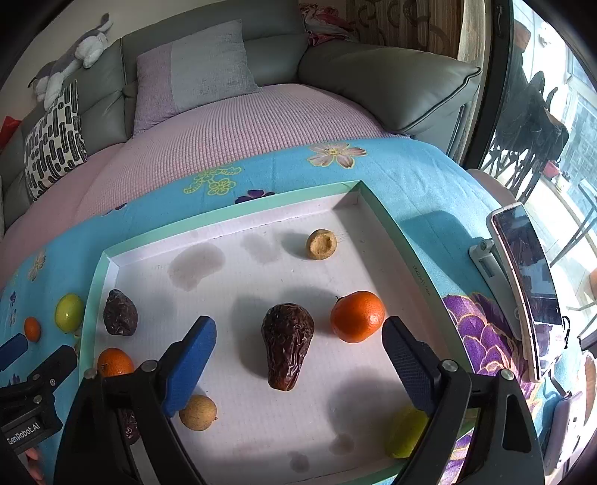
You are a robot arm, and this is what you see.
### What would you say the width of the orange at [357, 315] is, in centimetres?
3.6cm

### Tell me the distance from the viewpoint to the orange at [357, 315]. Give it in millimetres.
133mm

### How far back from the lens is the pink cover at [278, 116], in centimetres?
38.4cm

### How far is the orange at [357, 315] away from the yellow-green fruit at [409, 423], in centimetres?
7.6cm

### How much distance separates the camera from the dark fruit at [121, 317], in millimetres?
143mm

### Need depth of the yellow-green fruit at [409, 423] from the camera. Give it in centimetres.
9.3cm

